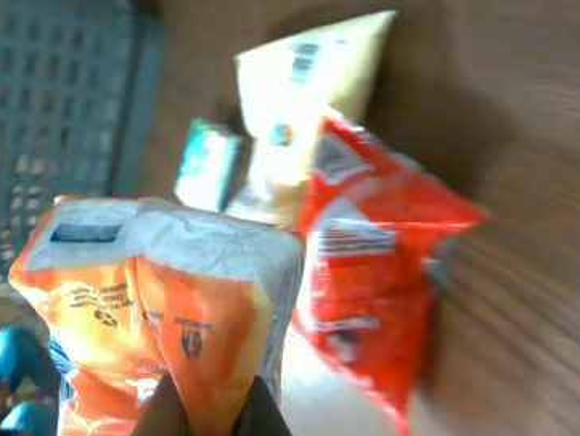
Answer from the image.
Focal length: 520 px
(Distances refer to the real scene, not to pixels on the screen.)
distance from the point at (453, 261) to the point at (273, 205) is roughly 99 mm
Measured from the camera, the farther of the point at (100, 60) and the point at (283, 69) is the point at (100, 60).
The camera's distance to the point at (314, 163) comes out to 277 mm.
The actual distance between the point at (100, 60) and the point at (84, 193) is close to 158 mm.
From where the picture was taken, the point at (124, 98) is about 579 mm away.
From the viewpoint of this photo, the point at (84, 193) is 594 mm away.
